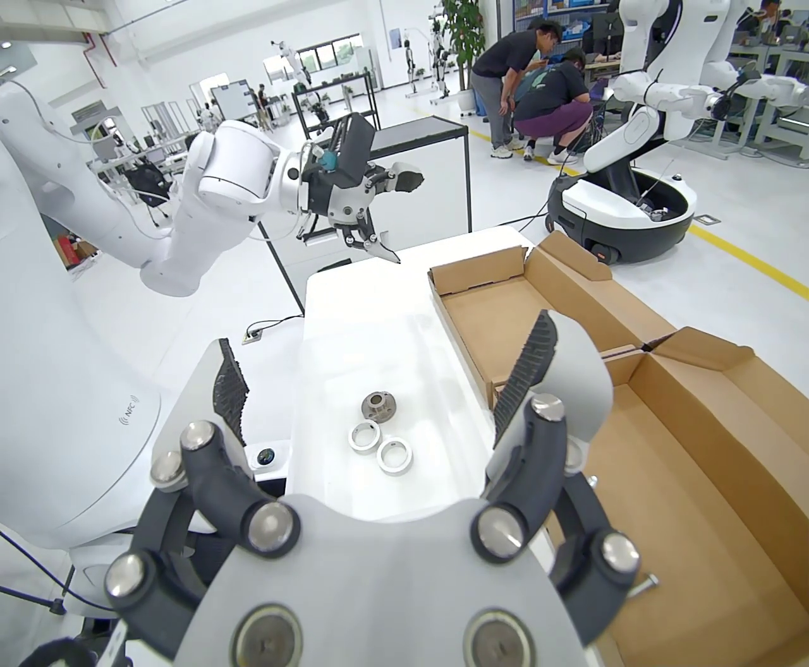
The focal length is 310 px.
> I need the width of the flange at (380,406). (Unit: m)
0.053 meters
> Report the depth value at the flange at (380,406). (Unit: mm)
467 millimeters
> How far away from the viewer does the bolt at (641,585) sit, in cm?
26.1 centimeters
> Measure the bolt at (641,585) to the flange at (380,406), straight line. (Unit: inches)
13.9 inches
